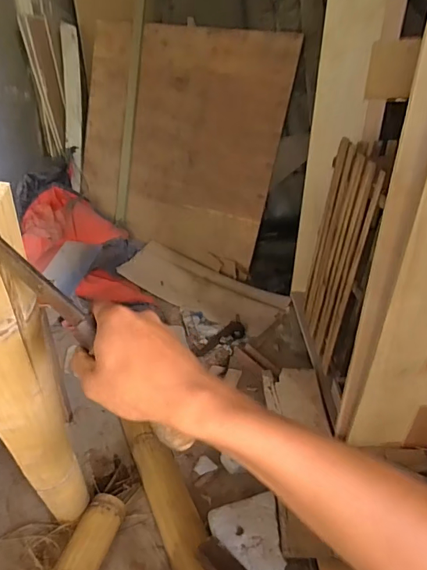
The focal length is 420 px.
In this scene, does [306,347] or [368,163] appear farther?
[306,347]

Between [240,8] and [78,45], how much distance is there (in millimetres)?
925

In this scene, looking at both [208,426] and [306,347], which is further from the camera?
[306,347]

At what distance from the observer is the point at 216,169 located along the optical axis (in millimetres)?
2278

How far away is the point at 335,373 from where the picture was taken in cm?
141.6

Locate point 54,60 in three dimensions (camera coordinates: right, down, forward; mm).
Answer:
(-849, -1150, 2432)

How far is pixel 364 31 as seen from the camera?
1.629 m

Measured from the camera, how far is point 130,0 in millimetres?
2365

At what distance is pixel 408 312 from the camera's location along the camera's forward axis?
996mm

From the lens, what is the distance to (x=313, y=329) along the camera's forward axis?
167.7cm

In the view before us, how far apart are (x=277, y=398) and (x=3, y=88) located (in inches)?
82.76

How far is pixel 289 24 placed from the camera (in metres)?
2.090

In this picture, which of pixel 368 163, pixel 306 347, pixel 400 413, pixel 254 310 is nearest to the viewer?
pixel 400 413

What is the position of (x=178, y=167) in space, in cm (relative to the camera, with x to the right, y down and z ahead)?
(-19.3, -58.7, 236.8)

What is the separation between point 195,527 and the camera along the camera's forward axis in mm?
1005

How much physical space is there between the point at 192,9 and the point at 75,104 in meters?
0.772

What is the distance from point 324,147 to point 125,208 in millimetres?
1200

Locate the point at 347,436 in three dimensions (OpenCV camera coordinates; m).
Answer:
(0.393, 0.453, 1.212)

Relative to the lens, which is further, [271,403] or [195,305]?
[195,305]

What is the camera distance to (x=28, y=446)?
591mm

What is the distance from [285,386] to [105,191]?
1.638 meters

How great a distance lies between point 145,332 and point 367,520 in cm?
18.7

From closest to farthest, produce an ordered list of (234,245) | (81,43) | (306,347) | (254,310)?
1. (306,347)
2. (254,310)
3. (234,245)
4. (81,43)
